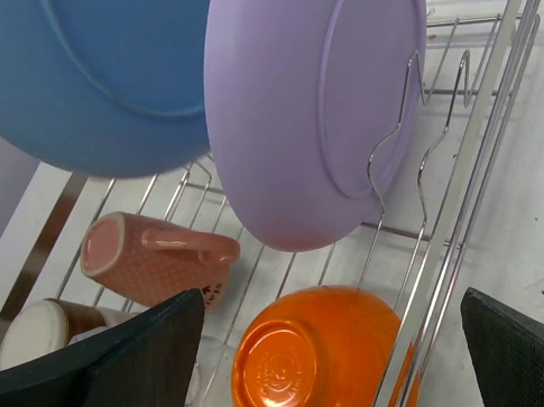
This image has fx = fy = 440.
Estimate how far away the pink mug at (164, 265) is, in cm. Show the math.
Real size: about 10.0 cm
Endpoints: (82, 245), (226, 281)
Size in the image = sqrt((226 - 82)^2 + (281 - 245)^2) = 148 px
Depth = focal length * real size / size in the image = 440 * 10.0 / 148 = 29.7 cm
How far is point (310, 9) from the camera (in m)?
0.166
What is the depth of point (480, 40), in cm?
33.5
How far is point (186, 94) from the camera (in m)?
0.227
